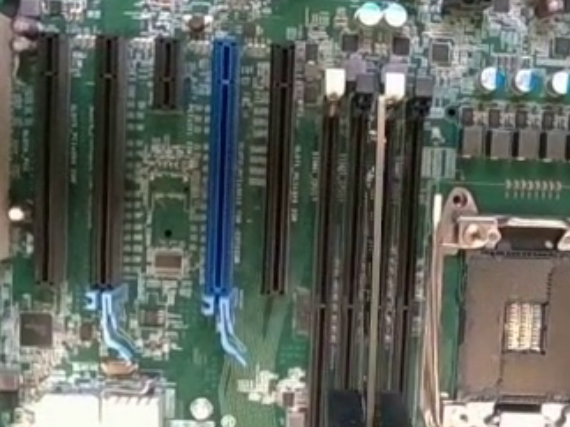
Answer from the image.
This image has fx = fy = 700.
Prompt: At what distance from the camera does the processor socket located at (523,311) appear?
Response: The processor socket located at (523,311) lies at roughly 0.260 m from the camera.

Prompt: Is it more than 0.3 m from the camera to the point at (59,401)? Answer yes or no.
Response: No.

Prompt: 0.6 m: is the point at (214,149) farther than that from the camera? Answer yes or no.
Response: No.

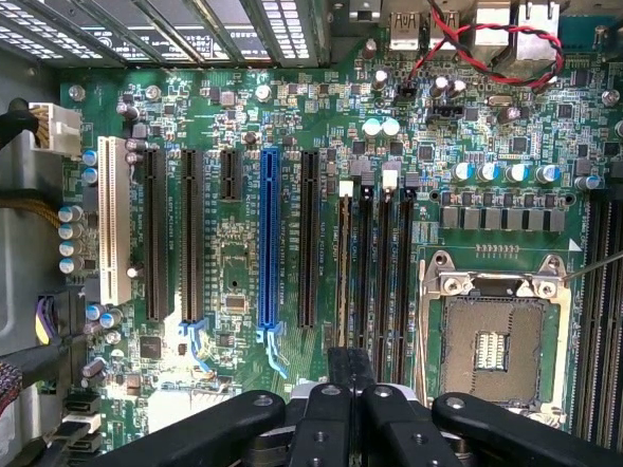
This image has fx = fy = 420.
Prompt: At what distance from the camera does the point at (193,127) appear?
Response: The point at (193,127) lies at roughly 0.217 m from the camera.

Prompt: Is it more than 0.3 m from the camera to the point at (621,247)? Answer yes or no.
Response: No.

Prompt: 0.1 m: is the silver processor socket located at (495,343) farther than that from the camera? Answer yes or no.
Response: Yes.

